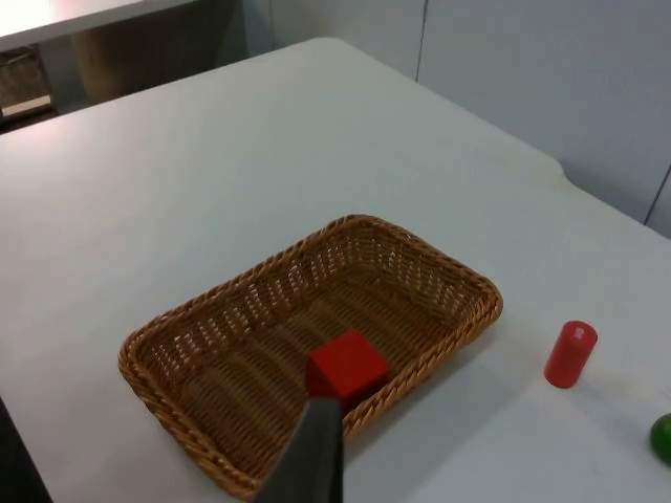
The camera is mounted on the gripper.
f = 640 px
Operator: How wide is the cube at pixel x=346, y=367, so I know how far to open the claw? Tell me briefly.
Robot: 6.8 cm or so.
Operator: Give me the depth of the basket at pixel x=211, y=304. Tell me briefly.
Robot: Somewhere near 55.8 cm.
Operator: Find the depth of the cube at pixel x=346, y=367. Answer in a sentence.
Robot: It's roughly 50.2 cm from the lens.
